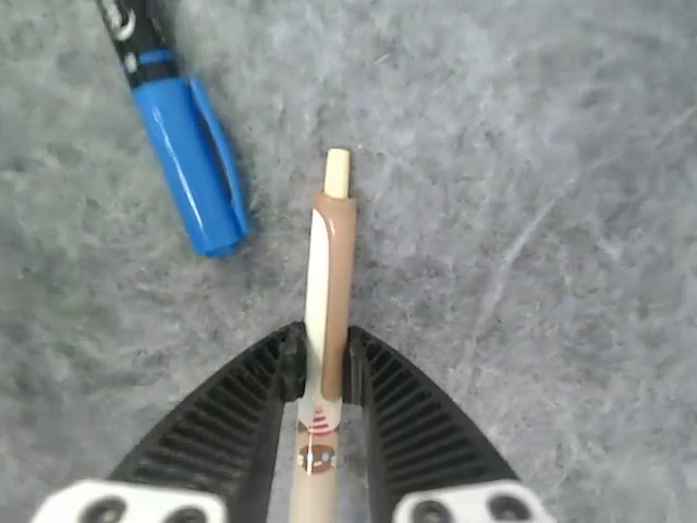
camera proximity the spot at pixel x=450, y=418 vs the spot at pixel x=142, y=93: spot at pixel x=450, y=418
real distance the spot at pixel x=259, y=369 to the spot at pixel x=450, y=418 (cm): 4.5
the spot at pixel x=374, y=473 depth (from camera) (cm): 9.3
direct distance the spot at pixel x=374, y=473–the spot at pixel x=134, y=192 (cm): 10.0
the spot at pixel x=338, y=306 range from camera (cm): 12.7
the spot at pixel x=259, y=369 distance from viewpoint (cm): 11.5
